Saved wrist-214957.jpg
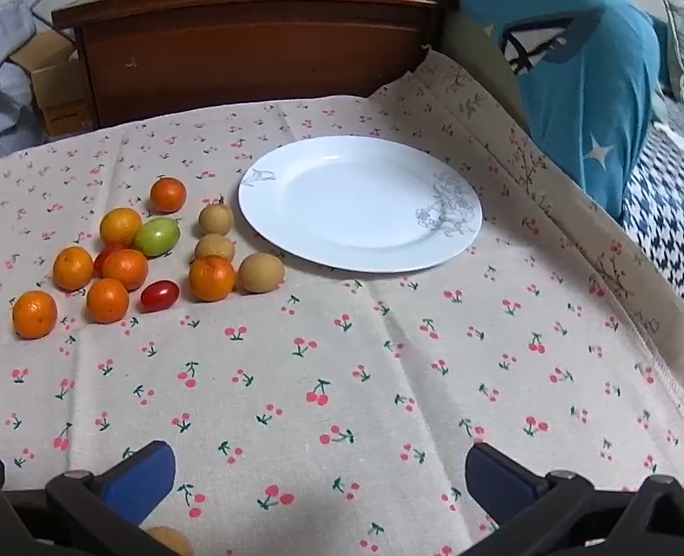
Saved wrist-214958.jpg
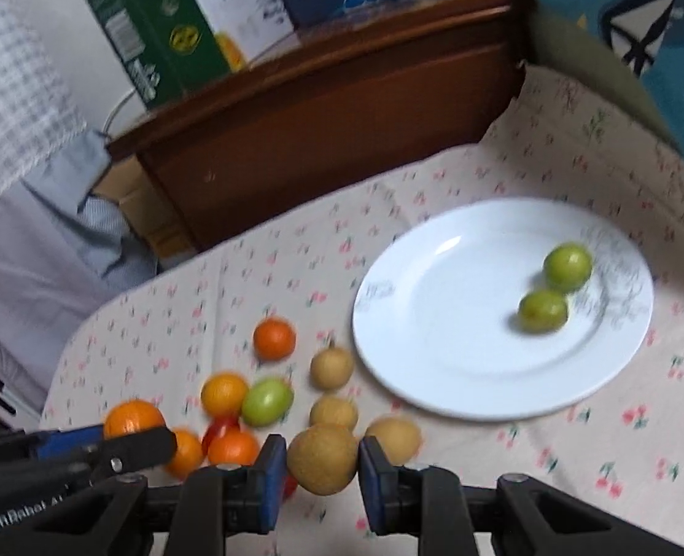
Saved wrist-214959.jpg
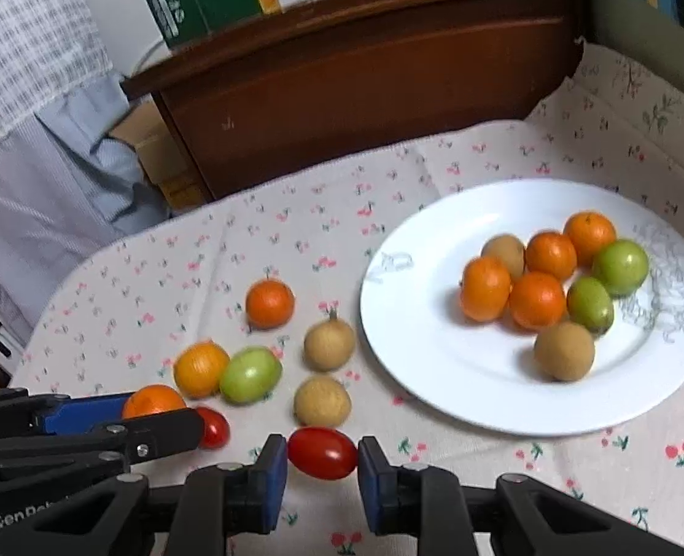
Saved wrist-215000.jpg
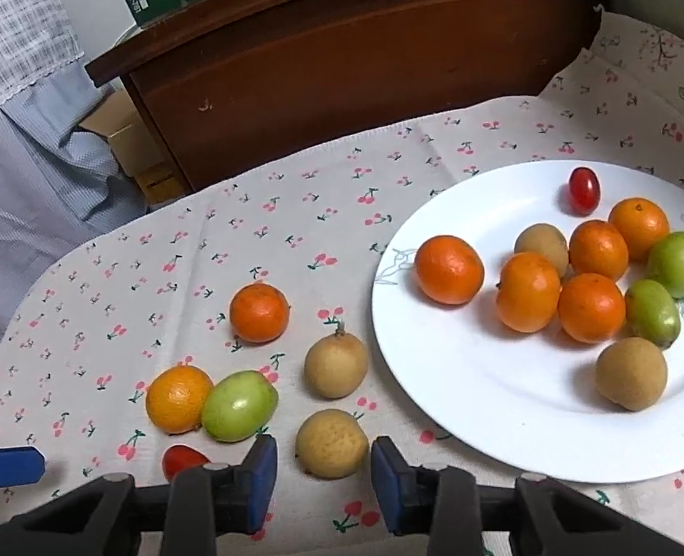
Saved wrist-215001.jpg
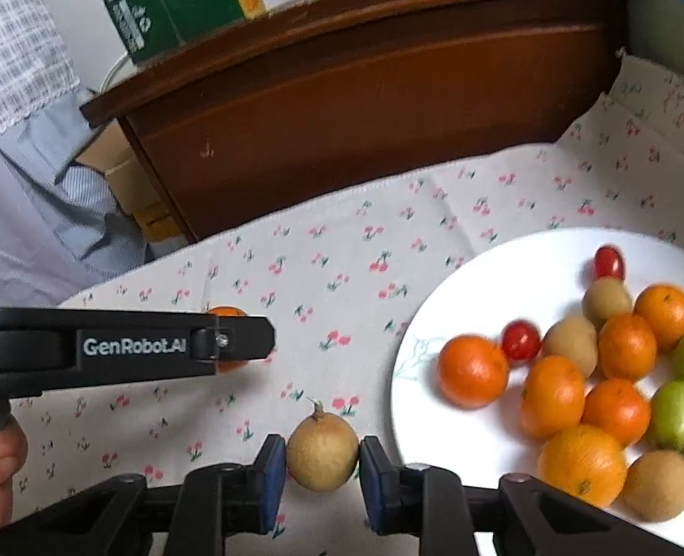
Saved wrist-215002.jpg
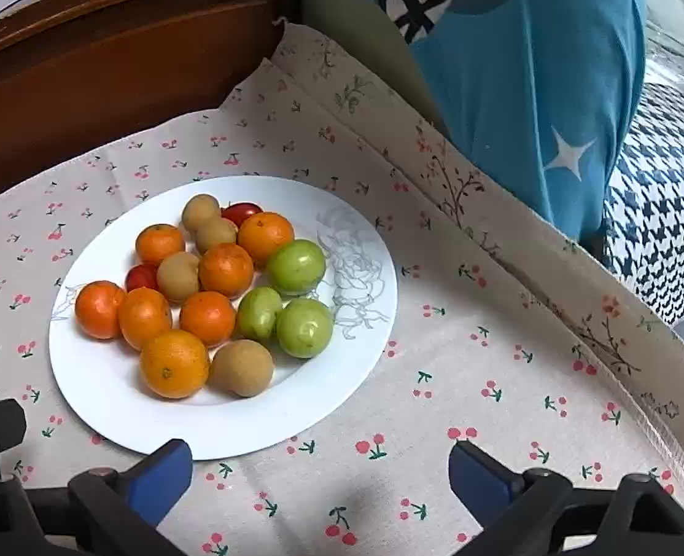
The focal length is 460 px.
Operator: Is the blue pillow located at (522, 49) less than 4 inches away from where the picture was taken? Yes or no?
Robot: No
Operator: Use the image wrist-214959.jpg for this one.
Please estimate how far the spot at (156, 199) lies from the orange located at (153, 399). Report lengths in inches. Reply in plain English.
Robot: I get 23.5 inches.
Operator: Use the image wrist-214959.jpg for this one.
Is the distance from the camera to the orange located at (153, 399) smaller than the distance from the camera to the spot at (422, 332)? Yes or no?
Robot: Yes
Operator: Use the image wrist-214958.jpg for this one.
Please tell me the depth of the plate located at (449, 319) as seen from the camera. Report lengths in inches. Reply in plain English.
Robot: 11.9 inches, roughly.
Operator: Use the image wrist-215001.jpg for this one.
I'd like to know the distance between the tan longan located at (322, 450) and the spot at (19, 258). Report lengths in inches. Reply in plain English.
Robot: approx 23.7 inches
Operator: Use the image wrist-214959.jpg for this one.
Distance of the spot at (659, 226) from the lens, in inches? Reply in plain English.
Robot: Looks like 9.5 inches.
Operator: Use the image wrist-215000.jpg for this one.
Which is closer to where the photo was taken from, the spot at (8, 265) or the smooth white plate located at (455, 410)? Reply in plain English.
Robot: The smooth white plate located at (455, 410).
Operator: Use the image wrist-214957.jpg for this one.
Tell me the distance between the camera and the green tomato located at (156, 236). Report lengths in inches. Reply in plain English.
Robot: That's 12.8 inches.
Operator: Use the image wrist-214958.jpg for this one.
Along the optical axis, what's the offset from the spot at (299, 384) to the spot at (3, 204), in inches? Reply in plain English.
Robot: 10.1 inches more distance.
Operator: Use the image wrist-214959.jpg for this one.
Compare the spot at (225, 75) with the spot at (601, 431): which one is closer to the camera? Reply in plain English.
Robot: The nearer one is the spot at (601, 431).
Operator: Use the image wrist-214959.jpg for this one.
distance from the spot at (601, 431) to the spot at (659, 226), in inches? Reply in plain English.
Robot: About 6.0 inches, straight-line.
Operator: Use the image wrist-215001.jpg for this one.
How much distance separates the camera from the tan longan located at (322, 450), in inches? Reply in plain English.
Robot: Maybe 5.2 inches.
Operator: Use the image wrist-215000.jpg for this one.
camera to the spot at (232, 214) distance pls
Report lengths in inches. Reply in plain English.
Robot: It's roughly 14.0 inches from the lens.
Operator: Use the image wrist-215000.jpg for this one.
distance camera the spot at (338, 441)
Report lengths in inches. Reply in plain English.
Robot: It's roughly 6.4 inches from the lens.
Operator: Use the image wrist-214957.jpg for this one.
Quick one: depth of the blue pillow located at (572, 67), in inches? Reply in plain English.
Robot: 11.6 inches, roughly.
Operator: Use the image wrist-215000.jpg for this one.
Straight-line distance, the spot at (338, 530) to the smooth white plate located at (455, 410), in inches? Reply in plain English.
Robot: About 2.5 inches, straight-line.
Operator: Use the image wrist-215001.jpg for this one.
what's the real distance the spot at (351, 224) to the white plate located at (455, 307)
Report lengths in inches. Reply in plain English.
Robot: My estimate is 5.2 inches.
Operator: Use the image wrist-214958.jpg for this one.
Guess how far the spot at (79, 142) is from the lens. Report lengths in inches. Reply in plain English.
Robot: I'd say 27.2 inches.
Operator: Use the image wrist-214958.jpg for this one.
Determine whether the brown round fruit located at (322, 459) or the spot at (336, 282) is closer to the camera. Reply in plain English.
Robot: The brown round fruit located at (322, 459) is in front.
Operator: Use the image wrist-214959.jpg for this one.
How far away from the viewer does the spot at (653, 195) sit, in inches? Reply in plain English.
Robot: It's 10.7 inches away.
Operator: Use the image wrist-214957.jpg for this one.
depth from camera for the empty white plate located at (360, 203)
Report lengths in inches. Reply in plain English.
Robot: It's 15.5 inches away.
